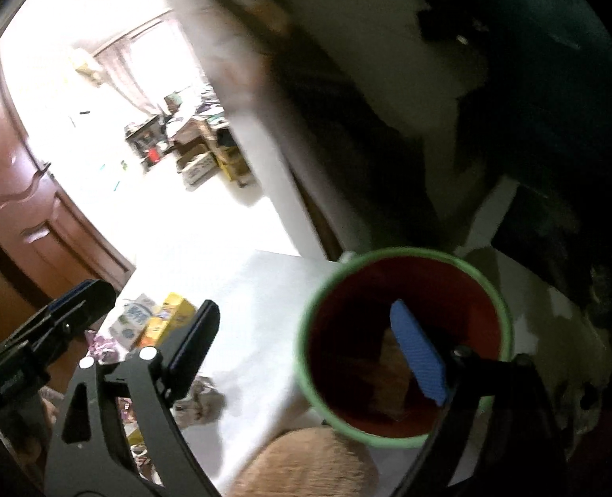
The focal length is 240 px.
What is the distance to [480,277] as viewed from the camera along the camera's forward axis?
0.771 feet

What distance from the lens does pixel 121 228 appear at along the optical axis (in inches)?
61.56

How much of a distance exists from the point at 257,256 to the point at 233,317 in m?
0.121

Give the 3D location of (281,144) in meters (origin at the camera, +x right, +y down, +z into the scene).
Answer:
(-0.030, -0.126, 0.276)

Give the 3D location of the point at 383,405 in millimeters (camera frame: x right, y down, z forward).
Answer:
(91, 187, 235)

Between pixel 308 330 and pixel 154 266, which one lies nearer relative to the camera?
pixel 308 330

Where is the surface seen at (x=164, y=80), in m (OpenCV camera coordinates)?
(-2.410, -2.817, 2.874)

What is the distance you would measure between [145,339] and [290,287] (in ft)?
0.906

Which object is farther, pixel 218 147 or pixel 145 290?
pixel 218 147

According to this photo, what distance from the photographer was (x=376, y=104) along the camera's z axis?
308 millimetres

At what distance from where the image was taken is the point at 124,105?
8.809ft

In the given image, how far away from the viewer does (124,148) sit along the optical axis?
2628mm

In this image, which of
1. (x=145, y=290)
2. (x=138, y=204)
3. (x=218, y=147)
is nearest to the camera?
(x=145, y=290)

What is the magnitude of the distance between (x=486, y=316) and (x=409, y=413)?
0.474 ft

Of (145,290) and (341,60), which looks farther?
(145,290)

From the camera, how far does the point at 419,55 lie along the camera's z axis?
0.312m

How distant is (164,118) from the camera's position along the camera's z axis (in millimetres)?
3237

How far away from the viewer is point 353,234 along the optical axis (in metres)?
0.369

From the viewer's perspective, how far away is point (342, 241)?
395 millimetres

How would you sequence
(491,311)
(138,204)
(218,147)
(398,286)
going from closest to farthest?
1. (491,311)
2. (398,286)
3. (218,147)
4. (138,204)

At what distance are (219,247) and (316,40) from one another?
1.362 ft

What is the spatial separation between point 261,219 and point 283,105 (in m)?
1.095

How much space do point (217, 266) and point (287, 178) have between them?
0.727 ft
